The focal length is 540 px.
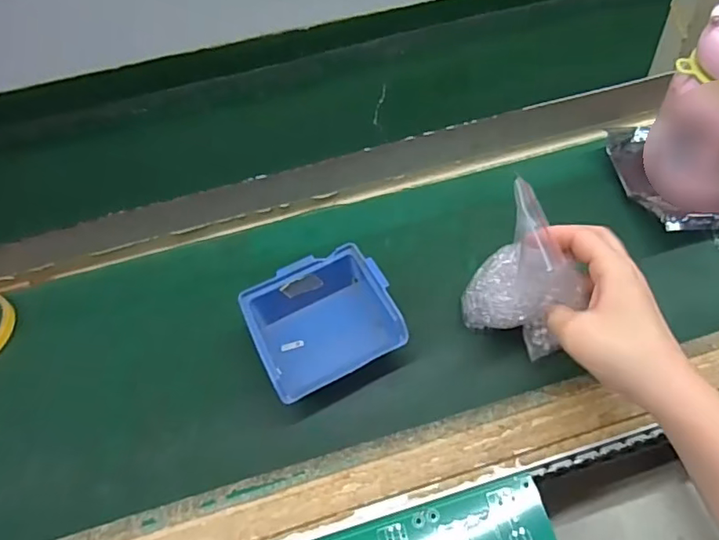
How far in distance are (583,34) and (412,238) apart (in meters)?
1.99

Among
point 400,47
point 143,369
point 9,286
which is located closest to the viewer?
point 143,369

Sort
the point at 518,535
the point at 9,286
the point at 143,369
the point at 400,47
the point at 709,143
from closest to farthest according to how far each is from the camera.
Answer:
the point at 518,535 → the point at 709,143 → the point at 143,369 → the point at 9,286 → the point at 400,47

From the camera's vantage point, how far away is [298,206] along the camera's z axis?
0.53 meters

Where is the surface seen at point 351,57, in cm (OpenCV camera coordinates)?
(-2.4, -74.6, 187.8)

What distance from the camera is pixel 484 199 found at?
1.650ft

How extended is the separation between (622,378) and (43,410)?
435mm

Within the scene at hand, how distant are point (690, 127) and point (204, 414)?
448 millimetres

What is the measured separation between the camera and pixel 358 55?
6.160ft

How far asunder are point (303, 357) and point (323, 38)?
64.49 inches

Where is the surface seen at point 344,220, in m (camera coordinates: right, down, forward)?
(-0.013, -0.049, 0.523)

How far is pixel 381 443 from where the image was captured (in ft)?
1.29

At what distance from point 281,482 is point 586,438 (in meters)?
0.21

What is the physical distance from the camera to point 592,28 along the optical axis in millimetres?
2019

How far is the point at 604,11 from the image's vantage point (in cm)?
194.5

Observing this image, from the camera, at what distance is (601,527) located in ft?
1.45

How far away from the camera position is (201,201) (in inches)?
19.74

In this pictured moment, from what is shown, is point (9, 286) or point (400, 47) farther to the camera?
point (400, 47)

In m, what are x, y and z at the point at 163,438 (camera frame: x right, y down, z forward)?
(-0.146, 0.125, 0.433)

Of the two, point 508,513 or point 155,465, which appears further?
point 155,465

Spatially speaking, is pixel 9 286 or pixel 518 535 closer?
pixel 518 535

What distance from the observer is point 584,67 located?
2133 millimetres

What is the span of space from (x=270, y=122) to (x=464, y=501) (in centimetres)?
179.8
